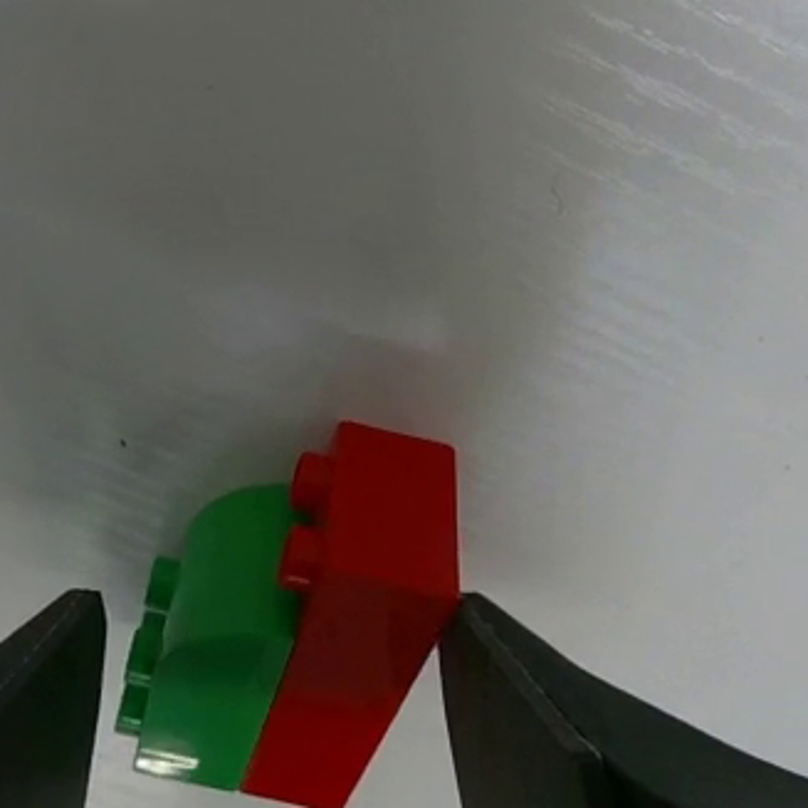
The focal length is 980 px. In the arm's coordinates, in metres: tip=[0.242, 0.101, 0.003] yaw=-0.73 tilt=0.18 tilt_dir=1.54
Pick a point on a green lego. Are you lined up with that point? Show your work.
Green lego: pixel (211, 643)
Going straight down, the gripper lands at: (269, 605)
Error right in the picture ≈ -0.007 m
Error up in the picture ≈ 0.000 m
Picture right, in the arm's axes = (cos(yaw), sin(yaw)) = (cos(-0.73), sin(-0.73)) = (0.745, -0.667)
Picture up, in the arm's axes = (-sin(yaw), cos(yaw)) = (0.667, 0.745)
Move = error right × picture right + error up × picture up = -0.007 × (0.745, -0.667) + 0.000 × (0.667, 0.745) = (-0.005, 0.005) m
New position = tip + move = (0.242, 0.101) + (-0.005, 0.005) = (0.237, 0.106) m
Length of the move = √((-0.005)² + 0.005²) = 0.007 m
Lined up (within 0.02 m)? 0.007 < 0.02, so yes
